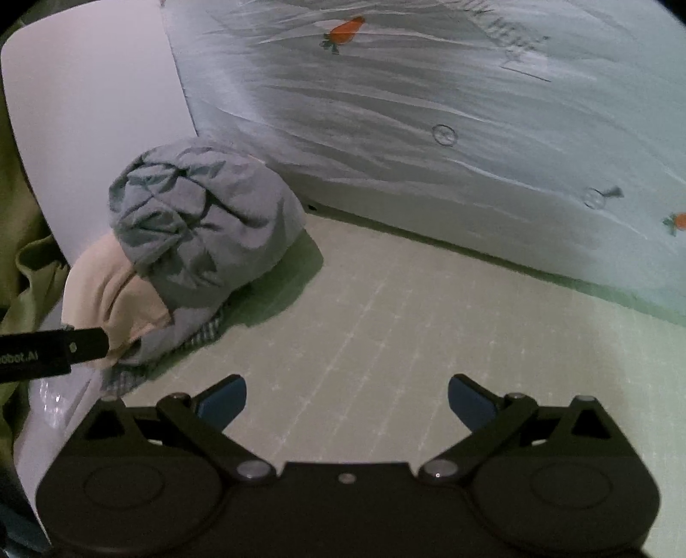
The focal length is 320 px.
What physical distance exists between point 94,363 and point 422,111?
1.593ft

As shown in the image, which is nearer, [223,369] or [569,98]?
[569,98]

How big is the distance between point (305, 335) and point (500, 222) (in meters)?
0.280

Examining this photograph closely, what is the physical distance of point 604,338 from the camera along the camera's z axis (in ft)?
1.017

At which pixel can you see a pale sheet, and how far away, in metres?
[428, 107], 0.306 metres

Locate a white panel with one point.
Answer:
[94, 128]

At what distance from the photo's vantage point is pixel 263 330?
1.211 feet

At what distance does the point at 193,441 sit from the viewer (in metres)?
0.061

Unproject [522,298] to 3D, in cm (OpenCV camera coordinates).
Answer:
(22.5, 0.3, 37.4)

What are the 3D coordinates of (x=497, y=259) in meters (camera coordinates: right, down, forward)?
(0.218, -0.054, 0.434)

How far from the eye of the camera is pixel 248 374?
32.3cm

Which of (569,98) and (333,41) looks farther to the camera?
(333,41)

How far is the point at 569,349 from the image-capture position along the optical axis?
308 mm

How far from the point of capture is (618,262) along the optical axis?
0.309 m

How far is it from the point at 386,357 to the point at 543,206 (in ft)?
0.840

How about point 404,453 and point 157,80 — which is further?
point 157,80

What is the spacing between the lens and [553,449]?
0.054 metres

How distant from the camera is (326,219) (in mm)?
547

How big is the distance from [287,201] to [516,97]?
289 mm
